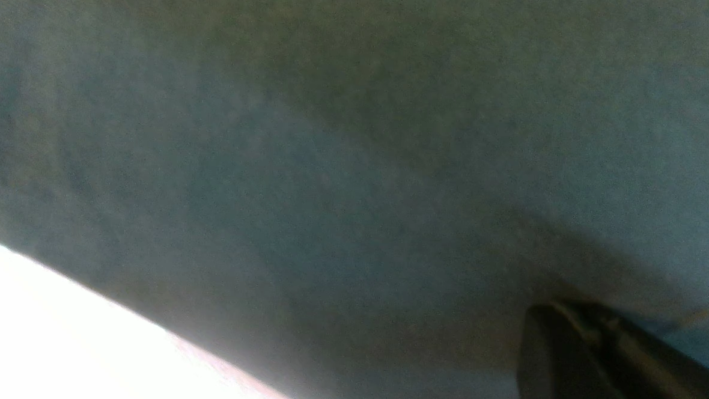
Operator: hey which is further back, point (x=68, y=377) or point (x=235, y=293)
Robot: Point (x=68, y=377) lies farther out.
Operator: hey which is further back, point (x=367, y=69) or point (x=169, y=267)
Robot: Point (x=169, y=267) lies farther out.
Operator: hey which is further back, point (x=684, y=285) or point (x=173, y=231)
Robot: Point (x=173, y=231) lies farther out.
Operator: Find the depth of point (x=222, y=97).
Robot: 0.118 meters from the camera.
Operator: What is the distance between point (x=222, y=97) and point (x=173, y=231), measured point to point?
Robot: 0.036 meters
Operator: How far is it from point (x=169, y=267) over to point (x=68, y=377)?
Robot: About 0.054 meters.
